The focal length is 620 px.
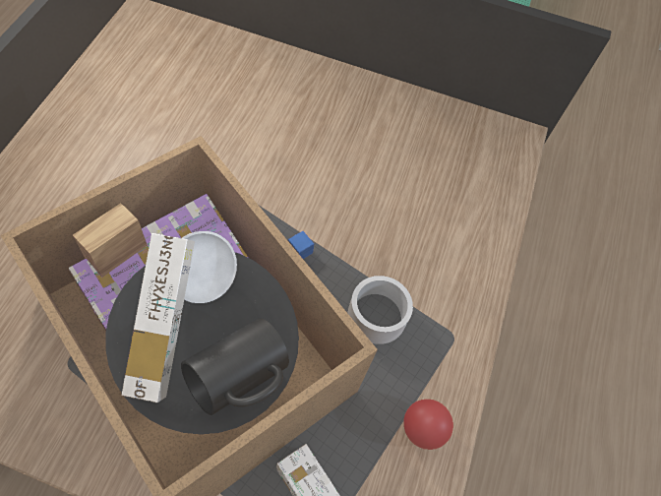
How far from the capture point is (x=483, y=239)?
3.461ft

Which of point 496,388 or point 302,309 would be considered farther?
point 496,388

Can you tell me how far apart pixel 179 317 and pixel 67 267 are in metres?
0.26

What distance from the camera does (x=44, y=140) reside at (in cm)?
106.4

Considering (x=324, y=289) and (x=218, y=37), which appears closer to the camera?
(x=324, y=289)

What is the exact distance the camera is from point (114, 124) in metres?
1.10

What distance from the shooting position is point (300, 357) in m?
0.91

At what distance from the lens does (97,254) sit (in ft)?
2.64

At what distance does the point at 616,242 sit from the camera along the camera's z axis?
1.91 meters

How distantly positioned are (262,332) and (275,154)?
1.447 feet

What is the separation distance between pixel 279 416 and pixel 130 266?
322 millimetres

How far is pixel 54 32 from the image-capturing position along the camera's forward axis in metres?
1.07

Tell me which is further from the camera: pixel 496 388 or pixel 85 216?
pixel 496 388

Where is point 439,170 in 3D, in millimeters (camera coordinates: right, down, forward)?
(194, -138, 1120)

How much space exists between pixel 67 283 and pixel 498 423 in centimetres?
112.7

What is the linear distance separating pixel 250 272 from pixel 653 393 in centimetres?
132.0

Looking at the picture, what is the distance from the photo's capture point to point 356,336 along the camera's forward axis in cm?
75.9

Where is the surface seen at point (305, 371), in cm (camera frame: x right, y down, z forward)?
(-3.7, 18.0, 90.2)

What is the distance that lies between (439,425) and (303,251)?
332 millimetres

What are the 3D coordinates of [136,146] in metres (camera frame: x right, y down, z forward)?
(-0.343, -0.180, 1.078)

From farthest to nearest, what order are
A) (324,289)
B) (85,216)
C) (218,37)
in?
(218,37)
(85,216)
(324,289)

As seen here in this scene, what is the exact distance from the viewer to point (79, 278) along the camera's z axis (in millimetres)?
836

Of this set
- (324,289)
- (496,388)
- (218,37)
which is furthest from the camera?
(496,388)
